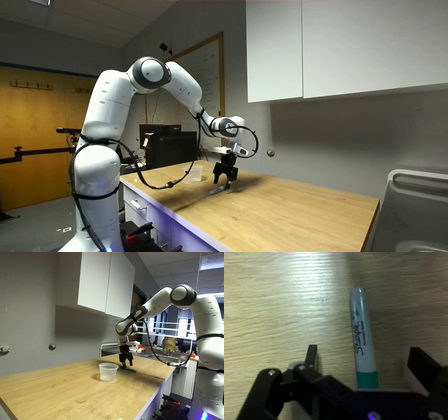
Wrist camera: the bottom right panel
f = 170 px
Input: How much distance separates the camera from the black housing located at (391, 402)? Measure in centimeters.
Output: Looks like 8.9 centimeters.
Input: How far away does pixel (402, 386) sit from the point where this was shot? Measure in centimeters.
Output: About 19.3 centimeters.
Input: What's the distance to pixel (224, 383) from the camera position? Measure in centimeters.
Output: 18.3 centimeters from the camera.
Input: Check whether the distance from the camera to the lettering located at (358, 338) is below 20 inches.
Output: Yes.
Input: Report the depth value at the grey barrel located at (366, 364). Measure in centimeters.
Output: It's about 17.9 centimeters away.
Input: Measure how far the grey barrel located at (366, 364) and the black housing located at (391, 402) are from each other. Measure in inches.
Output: Roughly 3.6 inches.
